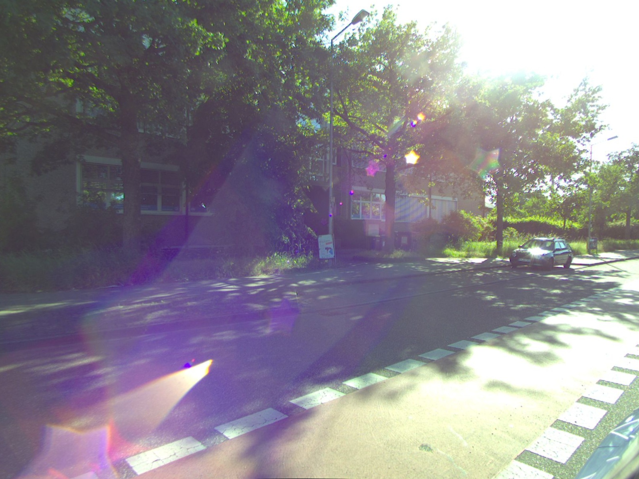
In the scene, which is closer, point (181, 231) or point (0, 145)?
point (0, 145)

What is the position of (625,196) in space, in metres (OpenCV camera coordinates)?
(32.24, -4.40, 43.03)

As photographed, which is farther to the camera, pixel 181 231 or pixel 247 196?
pixel 181 231

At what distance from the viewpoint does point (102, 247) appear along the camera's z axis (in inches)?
445

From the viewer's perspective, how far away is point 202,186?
18255 millimetres

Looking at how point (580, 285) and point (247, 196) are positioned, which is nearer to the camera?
point (580, 285)

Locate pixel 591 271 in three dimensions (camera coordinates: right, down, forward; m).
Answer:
(11.48, 1.29, 17.21)

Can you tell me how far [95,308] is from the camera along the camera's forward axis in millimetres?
6896

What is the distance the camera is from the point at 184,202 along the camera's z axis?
66.1ft

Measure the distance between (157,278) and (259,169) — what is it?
599 cm

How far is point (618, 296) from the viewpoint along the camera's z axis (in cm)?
1020

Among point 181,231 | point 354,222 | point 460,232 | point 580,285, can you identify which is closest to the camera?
point 580,285

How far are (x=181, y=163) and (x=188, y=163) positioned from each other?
2.02 ft

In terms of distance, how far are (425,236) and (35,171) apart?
2345 cm

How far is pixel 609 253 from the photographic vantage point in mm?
28984

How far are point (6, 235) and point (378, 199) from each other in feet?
88.1

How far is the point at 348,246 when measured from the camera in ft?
77.8

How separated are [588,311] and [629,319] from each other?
73cm

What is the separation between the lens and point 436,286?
11.6 metres

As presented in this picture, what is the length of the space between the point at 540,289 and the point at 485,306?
3.73 metres

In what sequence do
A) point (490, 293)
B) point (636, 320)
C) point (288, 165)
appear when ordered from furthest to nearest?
point (288, 165) → point (490, 293) → point (636, 320)

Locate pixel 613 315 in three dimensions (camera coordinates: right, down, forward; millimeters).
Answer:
(5545, 1384, 7712)

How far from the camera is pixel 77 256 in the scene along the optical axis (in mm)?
9381
